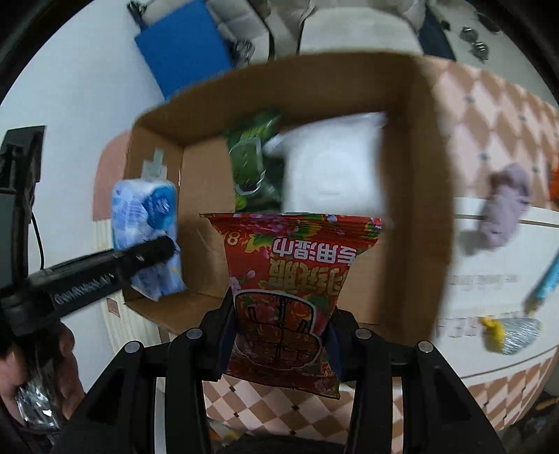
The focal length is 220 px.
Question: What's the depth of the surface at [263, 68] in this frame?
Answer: 5.9 inches.

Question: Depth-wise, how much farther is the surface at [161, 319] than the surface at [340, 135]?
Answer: The surface at [161, 319] is farther by 1.2 inches.

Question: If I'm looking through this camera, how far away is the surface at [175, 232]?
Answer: Estimated at 7.0 inches.

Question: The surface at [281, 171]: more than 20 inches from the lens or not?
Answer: no

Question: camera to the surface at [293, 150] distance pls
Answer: Maybe 7.5 inches.

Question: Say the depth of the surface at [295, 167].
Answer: 7.5 inches from the camera.

